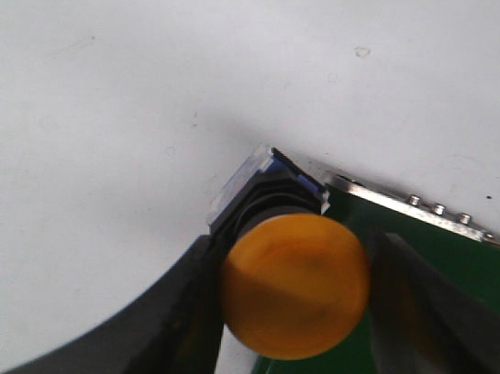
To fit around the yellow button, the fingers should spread 36 millimeters.
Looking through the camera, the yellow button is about 108 millimeters away.
